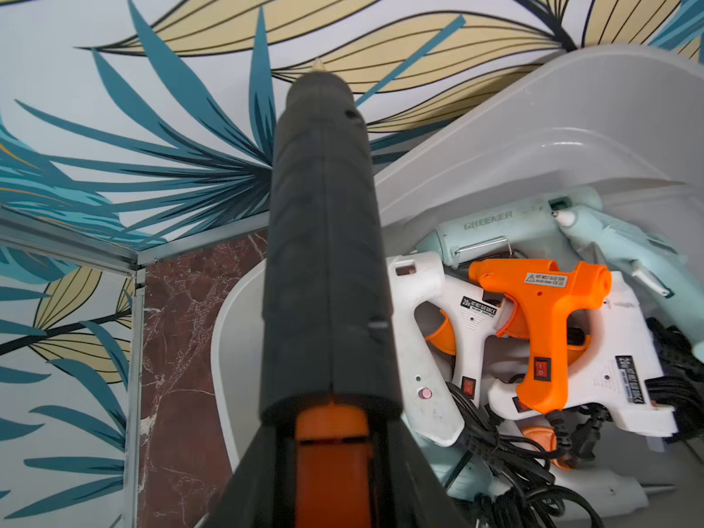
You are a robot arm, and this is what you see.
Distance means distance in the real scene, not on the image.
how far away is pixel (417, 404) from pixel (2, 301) 472 millimetres.
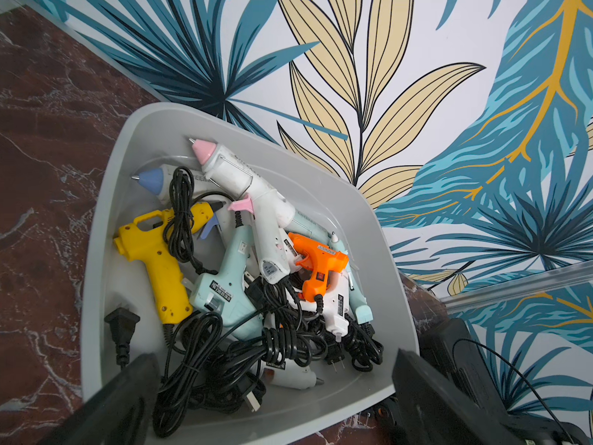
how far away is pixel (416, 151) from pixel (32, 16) 601 millimetres.
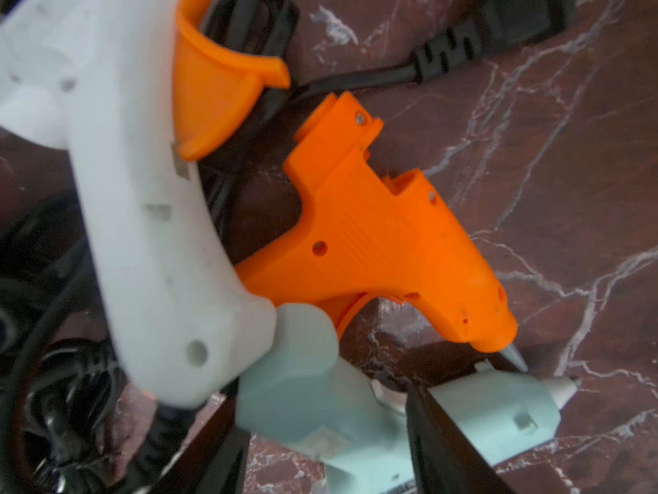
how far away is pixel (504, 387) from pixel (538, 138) 92 millimetres.
